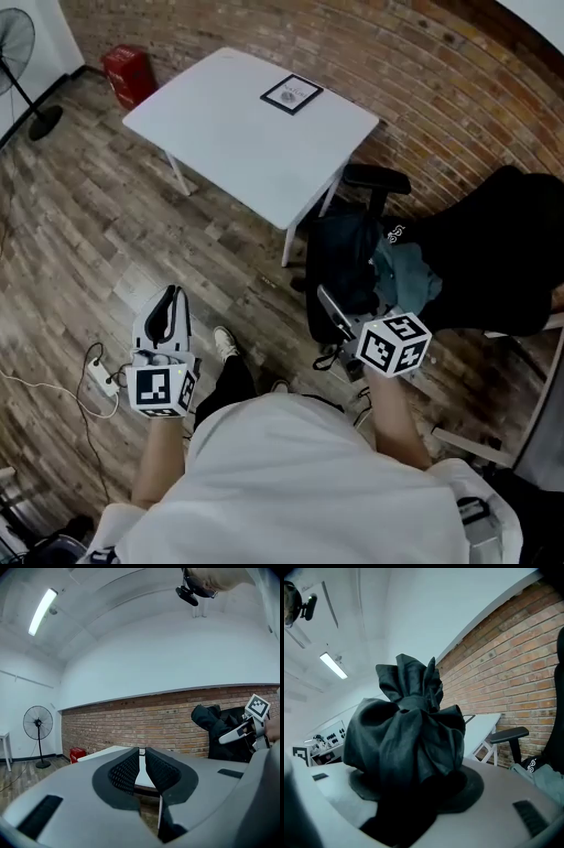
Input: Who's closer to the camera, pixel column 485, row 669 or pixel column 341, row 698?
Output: pixel column 485, row 669
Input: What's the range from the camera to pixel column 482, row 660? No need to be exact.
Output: roughly 530 mm
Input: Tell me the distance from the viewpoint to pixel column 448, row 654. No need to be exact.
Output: roughly 764 mm
